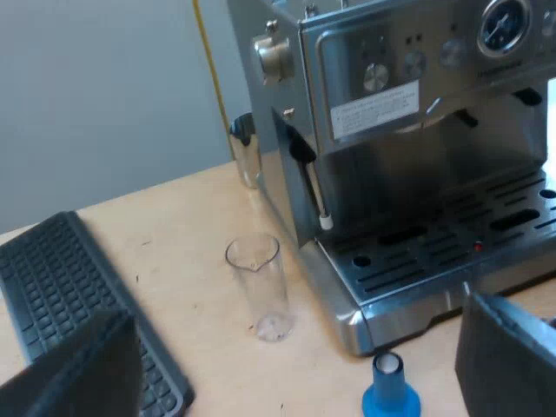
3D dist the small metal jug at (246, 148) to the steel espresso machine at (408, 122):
366 mm.
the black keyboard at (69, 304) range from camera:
624 mm.
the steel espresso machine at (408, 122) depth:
402 mm.
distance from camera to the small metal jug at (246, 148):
736 mm.
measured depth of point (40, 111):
1142 mm.
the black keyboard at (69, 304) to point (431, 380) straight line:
413 mm.
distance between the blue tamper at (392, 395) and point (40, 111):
1011 mm.
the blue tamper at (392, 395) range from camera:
432 mm.
